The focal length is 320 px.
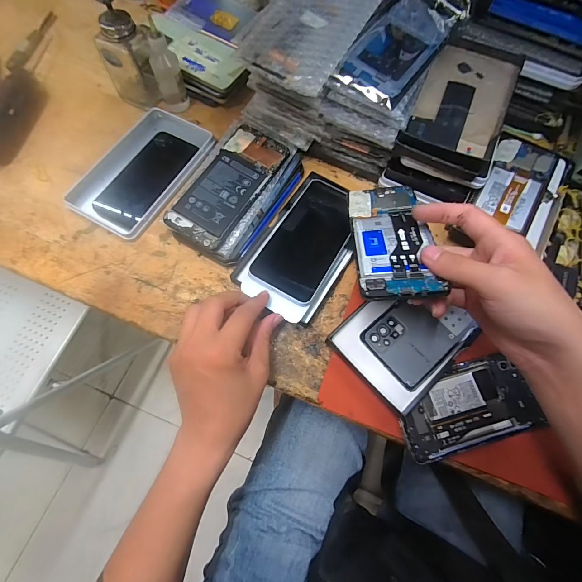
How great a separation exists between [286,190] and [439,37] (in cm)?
22.7

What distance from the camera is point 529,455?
30.9 centimetres

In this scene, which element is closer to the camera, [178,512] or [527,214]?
[178,512]

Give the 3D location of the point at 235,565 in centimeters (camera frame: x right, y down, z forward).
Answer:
(-6.4, 31.7, 36.9)

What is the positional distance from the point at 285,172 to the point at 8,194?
0.34m

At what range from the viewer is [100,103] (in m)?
0.45

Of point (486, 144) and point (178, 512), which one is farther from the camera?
point (486, 144)

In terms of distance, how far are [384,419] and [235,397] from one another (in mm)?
149

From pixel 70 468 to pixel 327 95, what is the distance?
110.7 cm

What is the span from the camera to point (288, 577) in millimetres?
350

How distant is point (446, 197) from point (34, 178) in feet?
1.67

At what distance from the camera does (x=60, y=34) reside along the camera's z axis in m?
0.48

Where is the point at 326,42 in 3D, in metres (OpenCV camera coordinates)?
(0.035, -0.246, 0.316)

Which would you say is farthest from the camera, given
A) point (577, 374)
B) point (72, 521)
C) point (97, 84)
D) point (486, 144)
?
point (72, 521)

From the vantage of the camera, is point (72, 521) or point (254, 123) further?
point (72, 521)

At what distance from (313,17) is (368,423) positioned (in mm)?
411

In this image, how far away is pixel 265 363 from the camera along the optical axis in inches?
11.92

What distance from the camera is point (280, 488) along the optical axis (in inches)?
15.08

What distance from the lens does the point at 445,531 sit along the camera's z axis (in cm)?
36.3

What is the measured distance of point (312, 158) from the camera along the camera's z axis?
1.410 feet

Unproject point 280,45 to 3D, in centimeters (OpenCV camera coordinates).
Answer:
(-1.0, -23.8, 31.0)

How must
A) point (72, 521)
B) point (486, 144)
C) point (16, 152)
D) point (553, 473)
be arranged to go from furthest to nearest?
point (72, 521), point (16, 152), point (486, 144), point (553, 473)

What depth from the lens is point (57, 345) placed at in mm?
608
